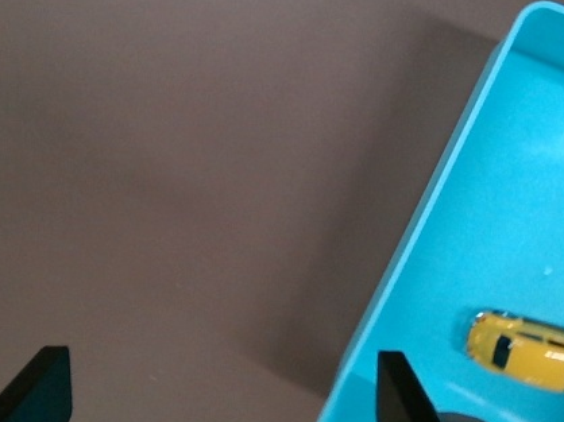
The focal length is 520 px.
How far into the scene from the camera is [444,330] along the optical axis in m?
0.448

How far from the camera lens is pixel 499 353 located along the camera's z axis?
1.346ft

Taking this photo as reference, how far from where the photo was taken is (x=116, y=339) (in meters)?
0.504

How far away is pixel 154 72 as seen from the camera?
1.481ft

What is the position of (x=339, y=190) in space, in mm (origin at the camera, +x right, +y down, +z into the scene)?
(48, -18, 442)

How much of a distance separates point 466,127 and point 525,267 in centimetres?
16.9

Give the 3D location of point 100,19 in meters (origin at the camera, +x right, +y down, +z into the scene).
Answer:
(-0.163, -0.172, 0.452)

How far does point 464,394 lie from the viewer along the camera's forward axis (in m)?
0.455

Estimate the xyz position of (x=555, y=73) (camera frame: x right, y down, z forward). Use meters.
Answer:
(0.209, -0.105, 0.398)

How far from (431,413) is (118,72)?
0.419 meters

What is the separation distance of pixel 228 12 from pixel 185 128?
0.107m

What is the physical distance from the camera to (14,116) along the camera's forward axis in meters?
0.483

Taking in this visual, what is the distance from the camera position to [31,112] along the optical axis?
1.570ft

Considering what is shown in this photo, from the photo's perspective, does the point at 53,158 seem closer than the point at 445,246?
No

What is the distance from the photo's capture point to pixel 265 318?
0.473 metres

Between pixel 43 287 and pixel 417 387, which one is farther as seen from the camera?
pixel 43 287

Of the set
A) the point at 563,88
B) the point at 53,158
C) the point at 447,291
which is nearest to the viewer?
the point at 563,88

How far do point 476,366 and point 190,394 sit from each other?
25.6 cm

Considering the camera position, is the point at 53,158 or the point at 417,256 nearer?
the point at 417,256

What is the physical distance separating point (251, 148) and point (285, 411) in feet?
0.786

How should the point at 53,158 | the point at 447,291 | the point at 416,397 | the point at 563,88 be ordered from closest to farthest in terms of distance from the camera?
the point at 416,397 < the point at 563,88 < the point at 447,291 < the point at 53,158

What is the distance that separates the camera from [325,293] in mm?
460

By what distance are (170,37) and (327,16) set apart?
0.449ft
